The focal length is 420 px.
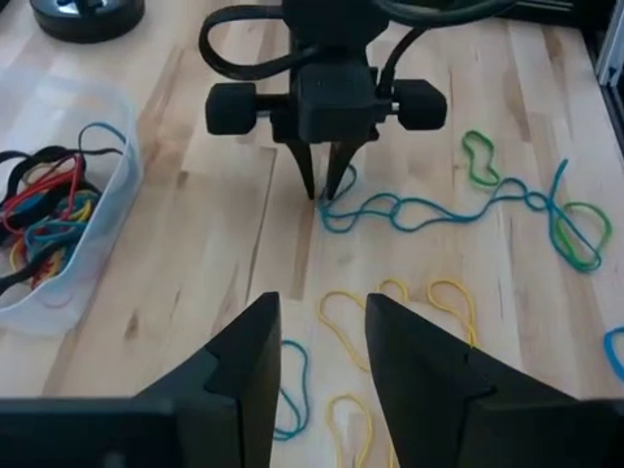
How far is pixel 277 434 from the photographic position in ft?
0.950

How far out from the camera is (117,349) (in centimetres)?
30.5

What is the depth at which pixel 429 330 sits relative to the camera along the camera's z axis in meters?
0.084

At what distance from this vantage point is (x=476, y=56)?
1.710 ft

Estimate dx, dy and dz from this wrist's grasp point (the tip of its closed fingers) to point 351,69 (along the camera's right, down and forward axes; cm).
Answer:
(2.3, -13.1, 17.6)

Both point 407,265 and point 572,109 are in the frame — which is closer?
point 407,265

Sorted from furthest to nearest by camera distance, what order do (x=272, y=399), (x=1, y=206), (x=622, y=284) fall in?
(x=622, y=284) → (x=1, y=206) → (x=272, y=399)

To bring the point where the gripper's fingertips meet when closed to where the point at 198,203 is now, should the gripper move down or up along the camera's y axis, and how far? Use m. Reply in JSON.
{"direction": "up", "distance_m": 0.048}

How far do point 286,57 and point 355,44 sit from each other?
0.158 feet

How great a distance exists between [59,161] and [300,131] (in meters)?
0.221

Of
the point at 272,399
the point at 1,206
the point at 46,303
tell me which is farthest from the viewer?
the point at 1,206

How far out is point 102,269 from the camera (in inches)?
13.16

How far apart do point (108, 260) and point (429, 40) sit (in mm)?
448

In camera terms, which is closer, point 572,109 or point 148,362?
point 148,362

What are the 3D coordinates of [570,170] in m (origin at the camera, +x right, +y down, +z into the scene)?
(0.262, -0.064, 0.442)

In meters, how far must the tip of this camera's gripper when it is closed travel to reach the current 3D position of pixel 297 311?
0.231

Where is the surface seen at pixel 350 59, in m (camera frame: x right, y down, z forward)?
(0.026, -0.121, 0.293)

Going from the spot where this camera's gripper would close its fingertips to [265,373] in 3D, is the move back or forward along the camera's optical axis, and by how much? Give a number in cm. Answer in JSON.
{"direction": "back", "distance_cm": 3.4}

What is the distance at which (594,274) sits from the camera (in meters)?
0.383

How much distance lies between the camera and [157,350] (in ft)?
1.012

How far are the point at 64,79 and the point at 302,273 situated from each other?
33.5cm

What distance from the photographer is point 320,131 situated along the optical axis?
0.914 feet

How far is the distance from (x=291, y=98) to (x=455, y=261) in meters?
0.198

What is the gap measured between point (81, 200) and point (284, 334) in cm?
20.1

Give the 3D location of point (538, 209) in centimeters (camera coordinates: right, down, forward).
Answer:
(21.5, -2.3, 41.3)

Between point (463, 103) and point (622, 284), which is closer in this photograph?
point (622, 284)

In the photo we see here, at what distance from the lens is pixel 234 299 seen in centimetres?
33.5
